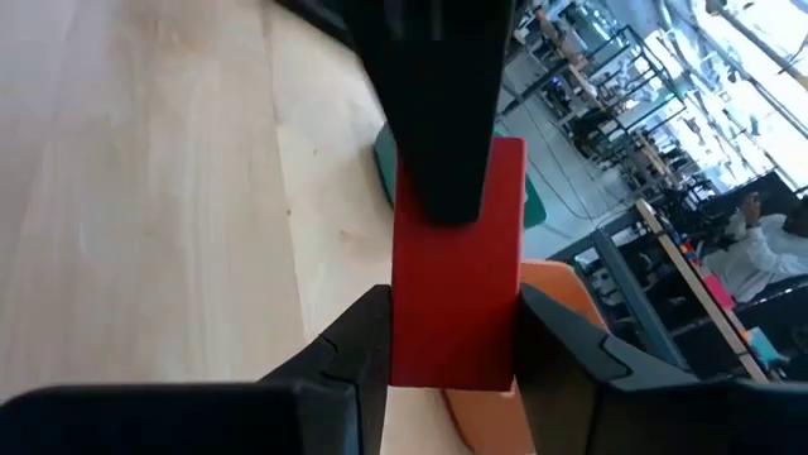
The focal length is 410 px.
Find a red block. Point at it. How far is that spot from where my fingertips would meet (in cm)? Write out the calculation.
Where the fingertips would meet: at (446, 300), depth ≈ 10.9 cm
Red block: at (456, 263), depth ≈ 9.5 cm
Forward = object depth − fingertip depth = 9.5 − 10.9 = -1.4 cm
Right of the fingertips ≈ 0.1 cm
Down from the fingertips ≈ -1.1 cm
Straight-line distance = √(forward² + right² + down²) = √((-1.4)² + 0.1² + (-1.1)²) = 1.8 cm
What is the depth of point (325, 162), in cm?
36.9
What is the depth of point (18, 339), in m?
0.161
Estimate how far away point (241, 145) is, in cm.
30.5
